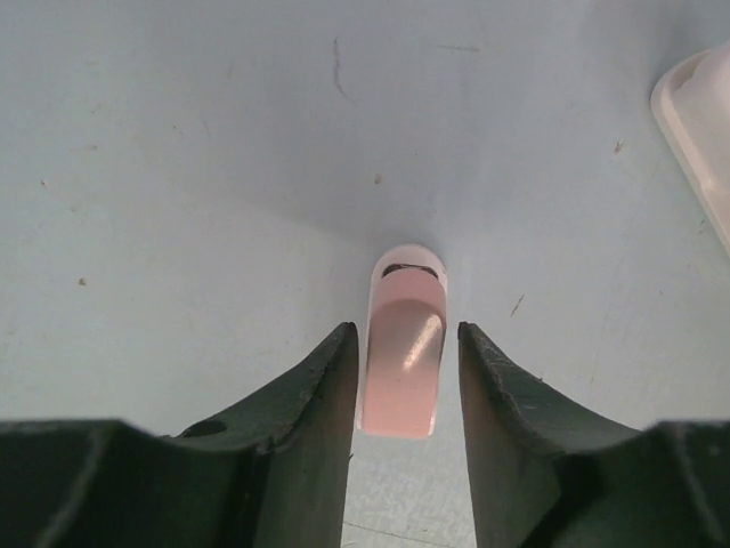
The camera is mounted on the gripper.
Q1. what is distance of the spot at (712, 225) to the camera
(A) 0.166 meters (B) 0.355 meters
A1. A

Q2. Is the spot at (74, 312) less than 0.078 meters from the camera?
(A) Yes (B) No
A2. B

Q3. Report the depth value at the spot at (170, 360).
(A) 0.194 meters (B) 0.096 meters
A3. A

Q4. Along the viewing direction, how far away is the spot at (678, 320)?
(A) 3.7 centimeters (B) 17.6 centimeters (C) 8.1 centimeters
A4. B

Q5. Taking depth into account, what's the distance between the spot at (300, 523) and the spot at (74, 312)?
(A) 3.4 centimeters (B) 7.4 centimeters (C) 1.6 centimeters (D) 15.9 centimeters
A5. D

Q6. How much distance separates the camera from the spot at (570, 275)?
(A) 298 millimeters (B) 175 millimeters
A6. B

